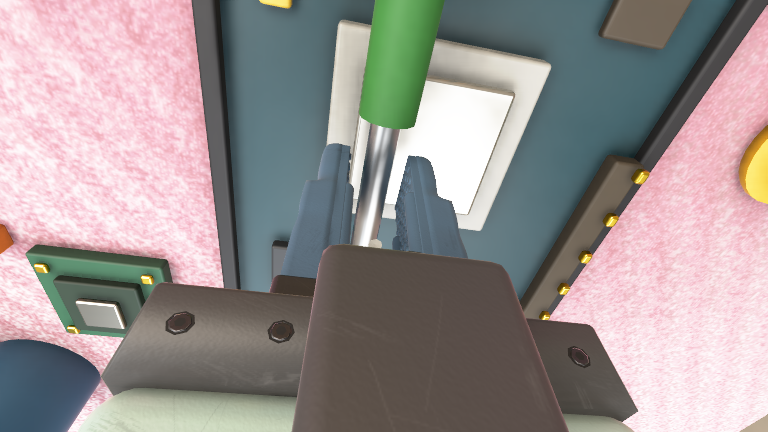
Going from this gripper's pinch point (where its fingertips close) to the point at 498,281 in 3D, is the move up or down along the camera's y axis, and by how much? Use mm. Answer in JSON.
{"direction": "down", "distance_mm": 27}

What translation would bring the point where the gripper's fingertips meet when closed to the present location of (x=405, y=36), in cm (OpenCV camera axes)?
(1.1, -3.9, -4.7)

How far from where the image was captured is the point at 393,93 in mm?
120

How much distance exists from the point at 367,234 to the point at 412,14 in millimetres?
88

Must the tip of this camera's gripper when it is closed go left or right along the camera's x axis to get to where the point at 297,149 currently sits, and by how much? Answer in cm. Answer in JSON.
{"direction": "left", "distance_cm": 4.4}

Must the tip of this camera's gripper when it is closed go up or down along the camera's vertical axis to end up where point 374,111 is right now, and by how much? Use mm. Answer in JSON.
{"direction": "up", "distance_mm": 19}

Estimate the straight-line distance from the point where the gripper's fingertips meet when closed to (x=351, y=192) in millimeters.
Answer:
36

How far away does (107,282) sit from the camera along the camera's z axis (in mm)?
251

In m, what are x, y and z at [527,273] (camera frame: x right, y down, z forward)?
(0.104, 0.041, 0.257)

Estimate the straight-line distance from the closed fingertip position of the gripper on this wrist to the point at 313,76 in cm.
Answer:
6.3

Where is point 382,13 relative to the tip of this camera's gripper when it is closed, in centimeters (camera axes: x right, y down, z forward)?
(0.4, -4.6, -4.7)

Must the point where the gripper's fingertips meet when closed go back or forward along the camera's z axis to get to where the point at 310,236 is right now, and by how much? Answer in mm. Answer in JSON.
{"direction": "back", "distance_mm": 57}

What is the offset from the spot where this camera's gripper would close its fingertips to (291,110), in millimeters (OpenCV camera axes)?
(-44, -38, 28)

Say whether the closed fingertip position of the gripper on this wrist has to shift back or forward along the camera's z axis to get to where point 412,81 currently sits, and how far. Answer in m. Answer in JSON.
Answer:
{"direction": "back", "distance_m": 0.038}

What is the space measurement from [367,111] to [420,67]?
0.023 m

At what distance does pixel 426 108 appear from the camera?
169 millimetres

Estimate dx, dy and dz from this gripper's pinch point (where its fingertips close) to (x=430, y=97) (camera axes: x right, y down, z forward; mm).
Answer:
(26, -38, 9)

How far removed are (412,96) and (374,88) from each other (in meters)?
0.013

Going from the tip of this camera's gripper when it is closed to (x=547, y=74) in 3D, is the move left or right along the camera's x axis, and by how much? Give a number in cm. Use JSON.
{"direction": "right", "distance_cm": 8.1}

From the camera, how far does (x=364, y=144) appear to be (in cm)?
17.9
